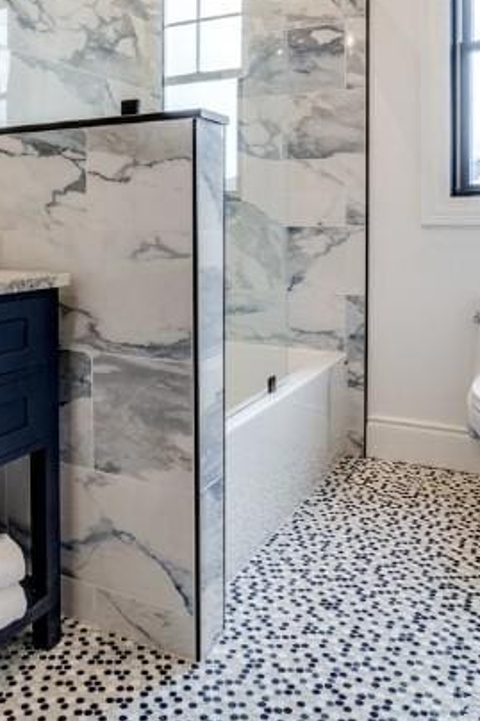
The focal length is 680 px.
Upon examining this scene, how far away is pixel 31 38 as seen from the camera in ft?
7.00

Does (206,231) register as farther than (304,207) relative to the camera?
No

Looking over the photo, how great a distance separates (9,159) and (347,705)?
154 cm

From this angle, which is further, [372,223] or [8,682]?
[372,223]

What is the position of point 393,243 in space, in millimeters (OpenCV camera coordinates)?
(669, -528, 3033)

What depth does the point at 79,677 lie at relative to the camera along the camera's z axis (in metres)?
1.64

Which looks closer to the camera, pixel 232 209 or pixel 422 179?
pixel 232 209

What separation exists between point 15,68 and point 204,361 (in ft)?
4.05

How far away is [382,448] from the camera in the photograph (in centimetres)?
319

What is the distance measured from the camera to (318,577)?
2146mm

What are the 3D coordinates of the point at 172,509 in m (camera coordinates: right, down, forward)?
(-0.17, 0.35, 1.66)

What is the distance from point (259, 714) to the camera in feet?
5.15

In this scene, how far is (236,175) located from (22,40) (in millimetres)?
861

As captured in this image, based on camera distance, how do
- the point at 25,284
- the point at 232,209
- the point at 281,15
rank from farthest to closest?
the point at 281,15 → the point at 232,209 → the point at 25,284

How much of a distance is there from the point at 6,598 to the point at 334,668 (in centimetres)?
79

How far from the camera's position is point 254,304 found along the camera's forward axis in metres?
2.56

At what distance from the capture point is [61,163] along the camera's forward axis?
64.5 inches

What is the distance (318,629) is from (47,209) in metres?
1.29

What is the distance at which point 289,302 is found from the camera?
126 inches

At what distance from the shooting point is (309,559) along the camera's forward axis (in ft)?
7.38

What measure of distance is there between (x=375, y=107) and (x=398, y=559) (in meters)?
1.87

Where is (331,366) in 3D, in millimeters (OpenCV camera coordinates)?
(381, 12, 2999)

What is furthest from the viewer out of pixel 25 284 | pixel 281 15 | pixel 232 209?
pixel 281 15
